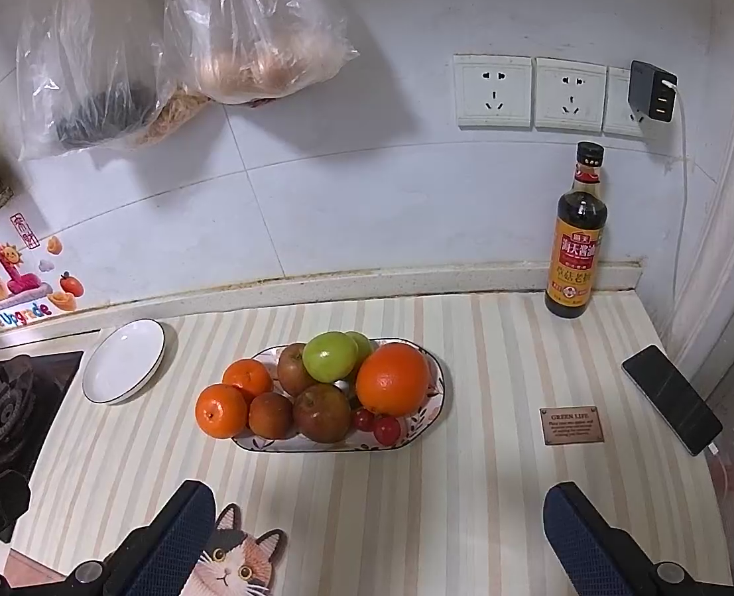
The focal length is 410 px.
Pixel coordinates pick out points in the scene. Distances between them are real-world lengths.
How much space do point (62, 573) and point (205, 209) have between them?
55.0 cm

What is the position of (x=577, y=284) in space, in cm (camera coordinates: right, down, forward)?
(27.2, -2.7, 48.6)

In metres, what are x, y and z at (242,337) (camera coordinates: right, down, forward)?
(-0.191, 0.056, 0.608)

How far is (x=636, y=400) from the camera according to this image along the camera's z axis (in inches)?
16.36

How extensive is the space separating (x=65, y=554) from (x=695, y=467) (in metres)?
0.820

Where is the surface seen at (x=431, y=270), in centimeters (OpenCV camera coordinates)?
(9.2, -4.1, 58.4)

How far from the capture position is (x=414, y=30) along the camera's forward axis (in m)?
0.365

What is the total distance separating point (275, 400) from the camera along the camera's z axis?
1.432 feet

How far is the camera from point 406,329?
562 mm

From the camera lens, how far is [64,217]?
0.541 m

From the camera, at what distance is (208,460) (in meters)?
0.454

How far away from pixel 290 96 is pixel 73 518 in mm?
620

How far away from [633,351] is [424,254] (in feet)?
1.060

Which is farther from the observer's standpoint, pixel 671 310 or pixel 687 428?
pixel 671 310

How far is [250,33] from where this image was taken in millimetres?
292

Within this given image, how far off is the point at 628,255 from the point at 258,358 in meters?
0.559

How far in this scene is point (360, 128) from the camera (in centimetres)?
45.5

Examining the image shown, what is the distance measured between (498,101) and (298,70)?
0.728ft

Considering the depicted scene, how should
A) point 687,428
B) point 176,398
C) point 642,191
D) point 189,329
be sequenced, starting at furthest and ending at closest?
point 189,329 > point 176,398 > point 642,191 > point 687,428

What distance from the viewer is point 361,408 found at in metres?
0.455

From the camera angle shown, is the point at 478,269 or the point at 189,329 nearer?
the point at 478,269

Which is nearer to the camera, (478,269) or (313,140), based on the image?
(313,140)

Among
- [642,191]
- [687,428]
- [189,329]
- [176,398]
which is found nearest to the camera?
[687,428]
